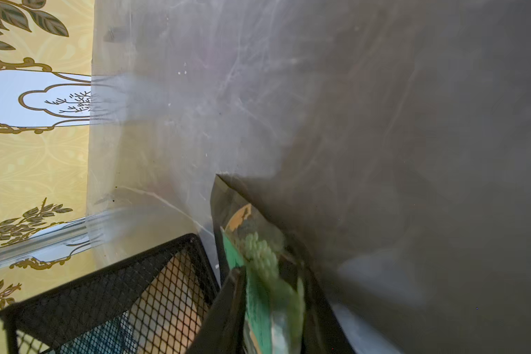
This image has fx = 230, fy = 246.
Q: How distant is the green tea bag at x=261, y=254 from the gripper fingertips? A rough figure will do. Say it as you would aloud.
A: Twelve millimetres.
